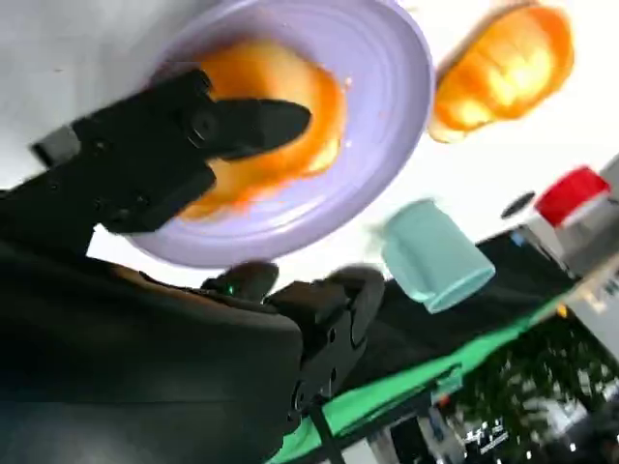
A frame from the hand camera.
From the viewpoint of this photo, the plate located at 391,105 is 0.244 m away.
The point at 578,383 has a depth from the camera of 3.327 m.
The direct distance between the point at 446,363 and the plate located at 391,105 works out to 0.733 m.
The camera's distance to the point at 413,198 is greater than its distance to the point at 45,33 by 0.241 m.
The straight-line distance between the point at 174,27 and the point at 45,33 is 0.047 m.
